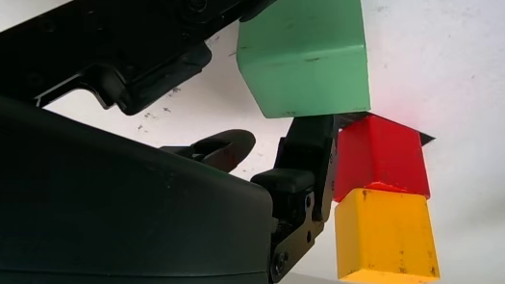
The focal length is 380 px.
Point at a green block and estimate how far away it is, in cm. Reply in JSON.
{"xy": [302, 55], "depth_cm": 13.4}
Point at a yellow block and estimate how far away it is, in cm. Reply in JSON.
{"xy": [383, 227], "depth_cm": 22.4}
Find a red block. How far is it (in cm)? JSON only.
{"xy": [379, 150], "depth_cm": 24.1}
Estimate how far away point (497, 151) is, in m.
0.28
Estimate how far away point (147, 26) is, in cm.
8.3
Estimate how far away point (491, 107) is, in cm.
23.7
